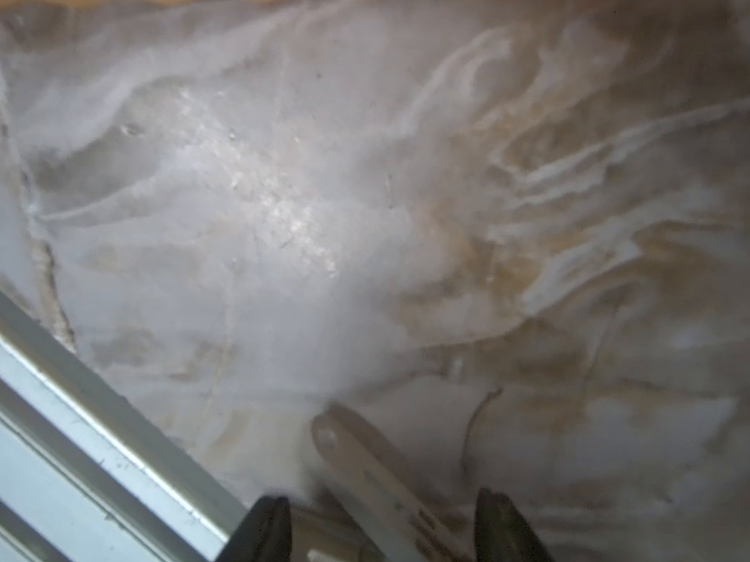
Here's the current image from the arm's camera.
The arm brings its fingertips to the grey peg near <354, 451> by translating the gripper 0.7 cm to the left, 0.8 cm up and 0.8 cm forward.
